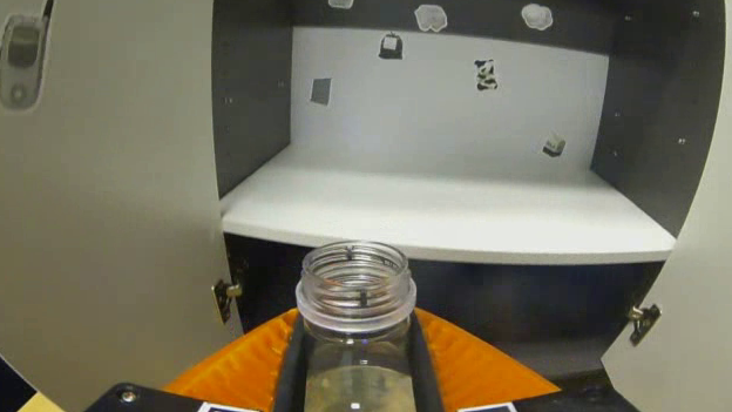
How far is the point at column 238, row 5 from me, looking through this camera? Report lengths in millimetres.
313 millimetres
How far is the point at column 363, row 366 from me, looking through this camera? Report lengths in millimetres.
122 millimetres
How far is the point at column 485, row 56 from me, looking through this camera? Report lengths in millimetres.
464 millimetres
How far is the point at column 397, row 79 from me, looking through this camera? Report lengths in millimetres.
499 millimetres
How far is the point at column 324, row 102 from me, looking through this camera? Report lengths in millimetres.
532 millimetres
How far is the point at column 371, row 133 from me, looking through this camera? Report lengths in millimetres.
544 millimetres
